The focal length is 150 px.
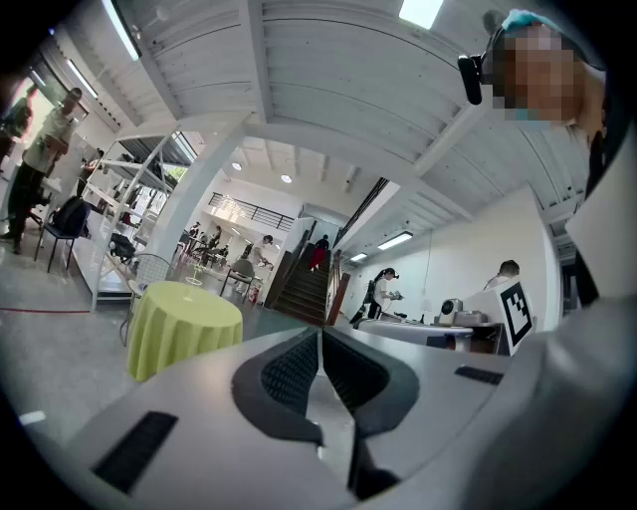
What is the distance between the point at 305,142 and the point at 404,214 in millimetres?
2105

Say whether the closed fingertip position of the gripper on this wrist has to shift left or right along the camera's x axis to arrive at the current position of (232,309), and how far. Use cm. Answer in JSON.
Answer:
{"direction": "left", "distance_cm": 60.1}

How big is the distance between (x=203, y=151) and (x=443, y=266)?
3736mm

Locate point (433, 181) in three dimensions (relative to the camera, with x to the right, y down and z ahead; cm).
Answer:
(144.1, -90.3, 149.7)

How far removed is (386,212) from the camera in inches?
92.88

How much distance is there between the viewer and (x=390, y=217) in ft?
9.136

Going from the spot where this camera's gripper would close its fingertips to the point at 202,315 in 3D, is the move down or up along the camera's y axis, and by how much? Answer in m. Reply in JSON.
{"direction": "down", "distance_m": 0.260}

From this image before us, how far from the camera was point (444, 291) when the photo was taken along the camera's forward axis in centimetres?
186.7

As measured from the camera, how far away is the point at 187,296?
0.739 m

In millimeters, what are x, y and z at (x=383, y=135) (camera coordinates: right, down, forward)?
(750, -1346, 1372)

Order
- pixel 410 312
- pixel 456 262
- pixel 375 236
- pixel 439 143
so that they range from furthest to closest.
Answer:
pixel 375 236, pixel 410 312, pixel 456 262, pixel 439 143

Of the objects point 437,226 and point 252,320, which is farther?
point 437,226

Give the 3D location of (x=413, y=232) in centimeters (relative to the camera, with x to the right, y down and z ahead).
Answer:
(209.0, -47.1, 294.6)

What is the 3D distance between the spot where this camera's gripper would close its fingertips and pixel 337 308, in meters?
3.099

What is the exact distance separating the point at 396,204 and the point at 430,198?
0.579 meters

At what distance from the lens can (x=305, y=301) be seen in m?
3.436

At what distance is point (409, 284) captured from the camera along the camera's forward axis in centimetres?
276.3

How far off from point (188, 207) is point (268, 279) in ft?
6.632

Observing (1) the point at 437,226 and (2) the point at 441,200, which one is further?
(1) the point at 437,226

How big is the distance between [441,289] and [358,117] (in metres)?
2.617

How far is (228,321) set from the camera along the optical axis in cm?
71.6

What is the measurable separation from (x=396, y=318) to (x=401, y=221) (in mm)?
1852

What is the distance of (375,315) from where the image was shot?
2343 mm

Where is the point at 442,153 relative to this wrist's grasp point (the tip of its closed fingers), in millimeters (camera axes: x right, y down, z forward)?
(1270, -1083, 996)

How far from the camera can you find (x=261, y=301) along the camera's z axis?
2.888m

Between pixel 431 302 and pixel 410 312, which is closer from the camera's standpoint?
pixel 431 302

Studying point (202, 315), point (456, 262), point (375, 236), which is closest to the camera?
point (202, 315)
